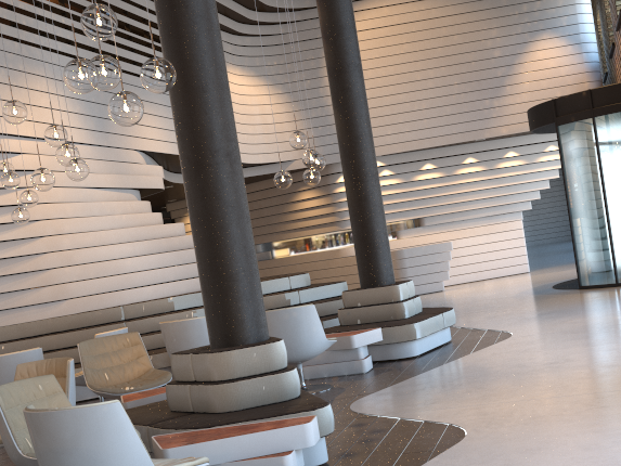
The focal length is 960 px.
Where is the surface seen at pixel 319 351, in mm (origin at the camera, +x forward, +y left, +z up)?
(8155, -74, -1020)

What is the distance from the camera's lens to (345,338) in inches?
347

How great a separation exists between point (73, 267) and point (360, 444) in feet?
18.8

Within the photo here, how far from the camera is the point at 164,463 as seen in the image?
4297 mm

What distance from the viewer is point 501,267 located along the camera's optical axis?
19.4m

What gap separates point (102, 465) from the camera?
378cm

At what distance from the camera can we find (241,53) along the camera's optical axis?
694 inches

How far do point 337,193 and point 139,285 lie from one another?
26.1 ft

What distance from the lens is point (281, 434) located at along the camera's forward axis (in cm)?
473

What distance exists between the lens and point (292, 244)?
20.2 m

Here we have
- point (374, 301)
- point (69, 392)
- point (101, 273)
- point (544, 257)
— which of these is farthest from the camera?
point (544, 257)

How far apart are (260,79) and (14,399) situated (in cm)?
1332

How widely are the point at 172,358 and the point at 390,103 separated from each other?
501 inches

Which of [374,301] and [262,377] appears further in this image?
[374,301]

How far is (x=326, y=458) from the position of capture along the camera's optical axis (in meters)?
5.37

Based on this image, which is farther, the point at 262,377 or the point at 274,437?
the point at 262,377

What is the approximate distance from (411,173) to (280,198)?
2.74m

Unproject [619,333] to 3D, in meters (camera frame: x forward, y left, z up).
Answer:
(8.80, -2.85, -0.93)

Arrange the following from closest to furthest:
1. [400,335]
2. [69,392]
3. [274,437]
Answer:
[274,437], [69,392], [400,335]

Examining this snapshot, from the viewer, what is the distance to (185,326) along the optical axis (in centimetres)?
870

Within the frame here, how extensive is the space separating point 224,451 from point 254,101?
1354cm

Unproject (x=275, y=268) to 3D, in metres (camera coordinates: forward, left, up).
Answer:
(20.16, 0.73, -0.75)

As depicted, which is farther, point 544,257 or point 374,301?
point 544,257
